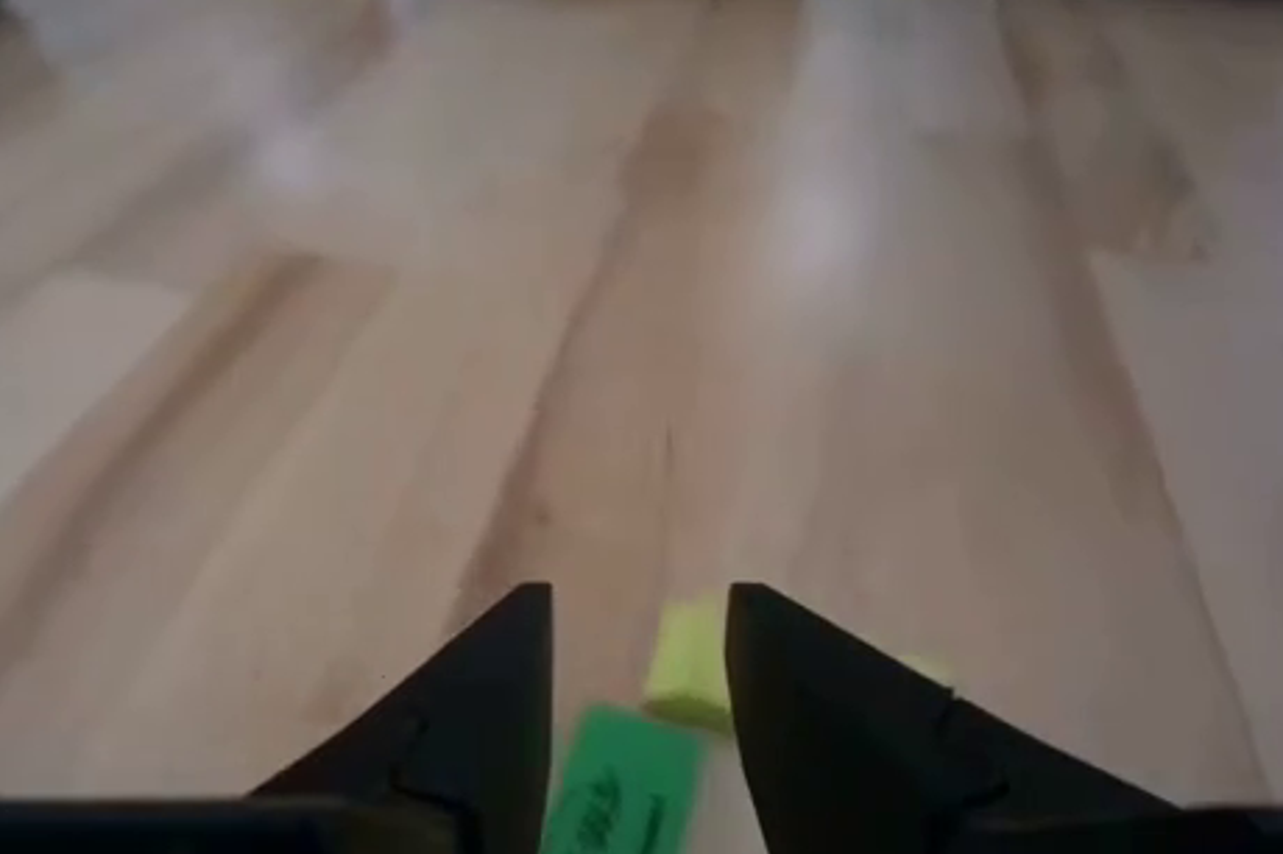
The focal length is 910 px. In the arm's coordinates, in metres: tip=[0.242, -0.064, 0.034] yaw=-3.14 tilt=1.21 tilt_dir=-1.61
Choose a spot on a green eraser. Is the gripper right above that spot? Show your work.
Green eraser: pixel (606, 835)
Going straight down, the gripper lands at: (609, 803)
Gap right in the image ≈ -0.001 m
Gap up in the image ≈ -0.005 m
Image right, in the arm's axes = (cos(yaw), sin(yaw)) = (cos(-3.14), sin(-3.14)) = (-1.000, -0.002)
Image up, in the arm's axes = (-sin(yaw), cos(yaw)) = (0.002, -1.000)
Move = gap right × image right + gap up × image up = -0.001 × (-1.000, -0.002) + (-0.005) × (0.002, -1.000) = (0.001, 0.005) m
New position = tip + move = (0.242, -0.064) + (0.001, 0.005) = (0.243, -0.059) m
Length of the move = √(0.001² + 0.005²) = 0.005 m
Lined up (within 0.02 m)? 0.005 < 0.02, so yes
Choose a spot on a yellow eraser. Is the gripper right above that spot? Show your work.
Yellow eraser: pixel (690, 665)
Going straight down, the gripper lands at: (609, 803)
Gap right in the image ≈ 0.014 m
Gap up in the image ≈ 0.025 m
Image right, in the arm's axes = (cos(yaw), sin(yaw)) = (cos(-3.14), sin(-3.14)) = (-1.000, -0.002)
Image up, in the arm's axes = (-sin(yaw), cos(yaw)) = (0.002, -1.000)
Move = gap right × image right + gap up × image up = 0.014 × (-1.000, -0.002) + 0.025 × (0.002, -1.000) = (-0.014, -0.025) m
New position = tip + move = (0.242, -0.064) + (-0.014, -0.025) = (0.228, -0.089) m
Length of the move = √((-0.014)² + (-0.025)²) = 0.029 m
Lined up (within 0.02 m)? 0.029 ≥ 0.02, so no
